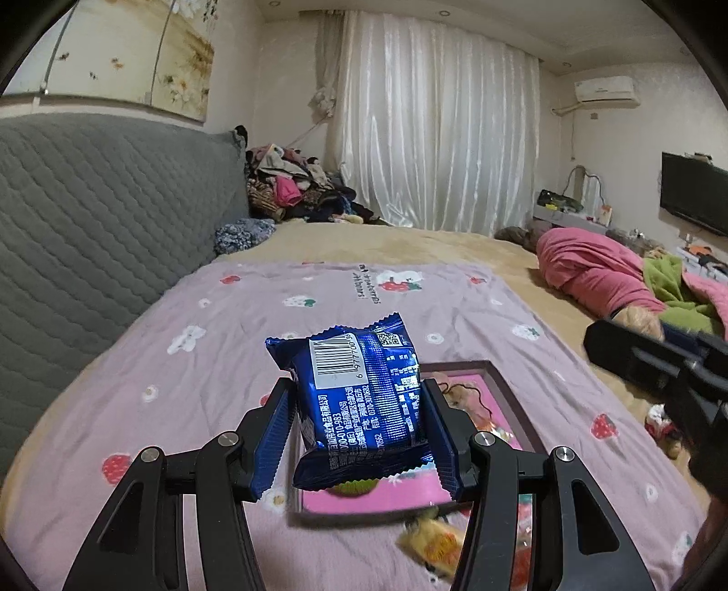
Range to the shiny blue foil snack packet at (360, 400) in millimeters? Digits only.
103

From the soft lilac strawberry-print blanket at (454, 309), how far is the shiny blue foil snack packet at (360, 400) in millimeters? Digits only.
577

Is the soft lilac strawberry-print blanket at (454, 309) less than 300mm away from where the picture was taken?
Nope.

